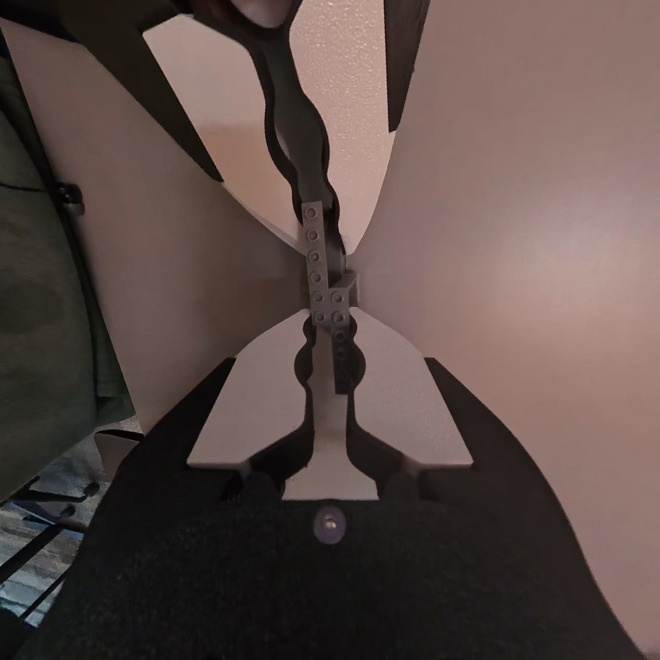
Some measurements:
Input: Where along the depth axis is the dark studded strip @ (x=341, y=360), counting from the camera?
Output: 0.122 m.
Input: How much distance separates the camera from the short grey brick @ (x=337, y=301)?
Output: 0.112 m.
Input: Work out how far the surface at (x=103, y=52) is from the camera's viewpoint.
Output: 0.077 m.
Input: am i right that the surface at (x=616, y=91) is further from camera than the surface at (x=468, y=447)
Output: Yep.
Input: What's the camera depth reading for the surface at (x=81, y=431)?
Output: 0.243 m.
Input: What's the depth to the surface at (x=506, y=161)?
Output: 0.140 m.
